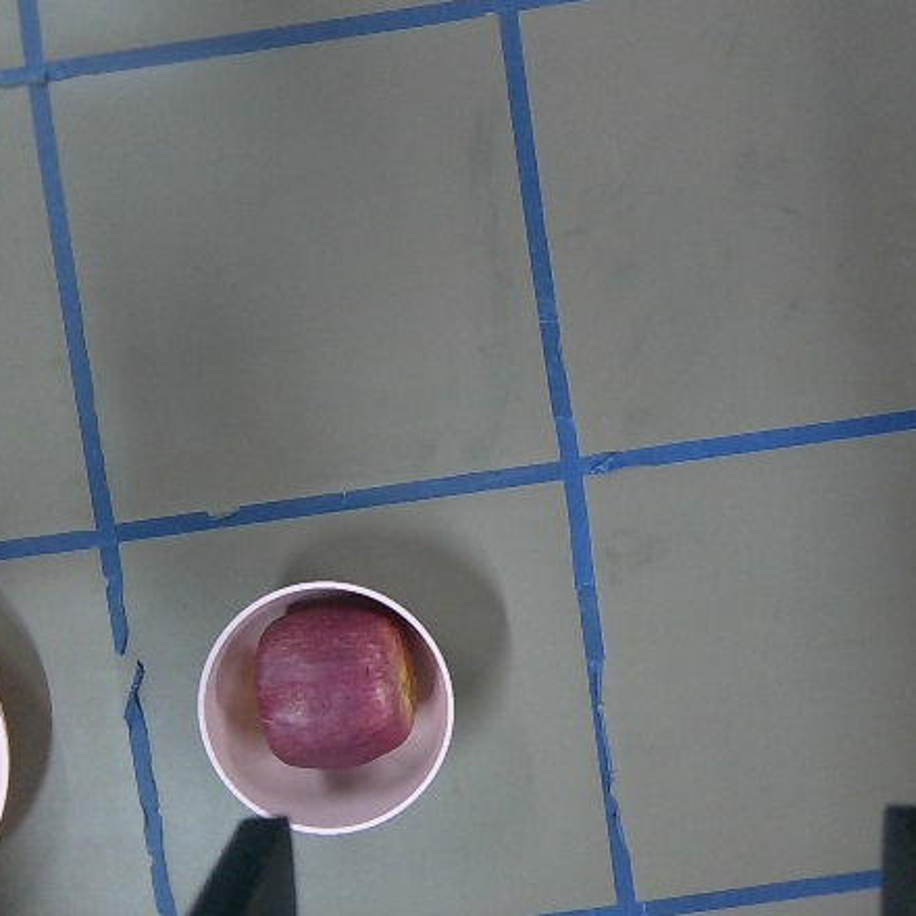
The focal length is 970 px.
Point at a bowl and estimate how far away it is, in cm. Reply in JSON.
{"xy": [346, 800], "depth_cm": 48.7}
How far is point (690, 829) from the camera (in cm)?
51.9
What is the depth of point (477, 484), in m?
0.505
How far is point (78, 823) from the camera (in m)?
0.520
